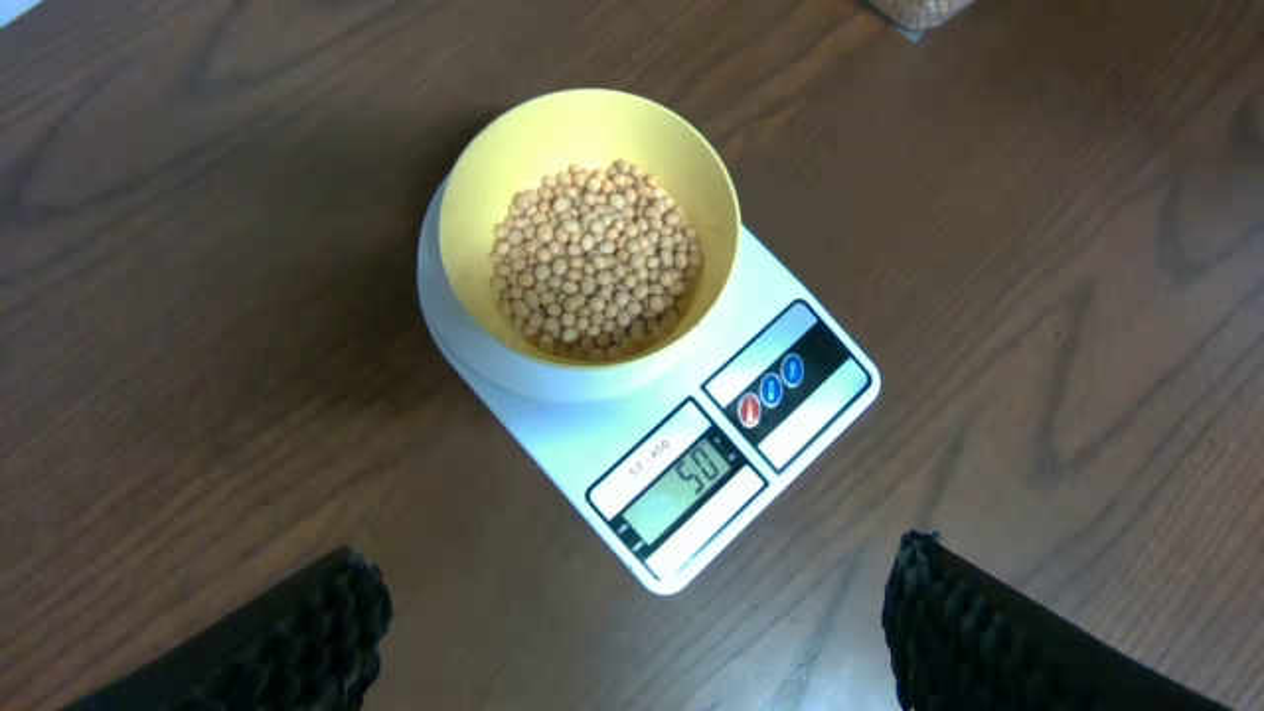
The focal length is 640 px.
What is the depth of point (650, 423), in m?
0.297
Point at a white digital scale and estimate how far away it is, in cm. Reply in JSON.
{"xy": [668, 453], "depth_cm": 29.6}
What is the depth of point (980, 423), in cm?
32.4
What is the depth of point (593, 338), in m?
0.279
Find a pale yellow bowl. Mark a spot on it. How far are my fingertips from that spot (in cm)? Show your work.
Where the fingertips would meet: pixel (630, 583), depth ≈ 9.5 cm
Pale yellow bowl: pixel (585, 127), depth ≈ 28.1 cm
Forward = object depth - fingertip depth = 28.1 - 9.5 = 18.6 cm
Right of the fingertips ≈ -2.2 cm
Down from the fingertips ≈ -13.4 cm
Distance = √(forward² + right² + down²) = √(18.6² + (-2.2)² + (-13.4)²) = 23.0 cm
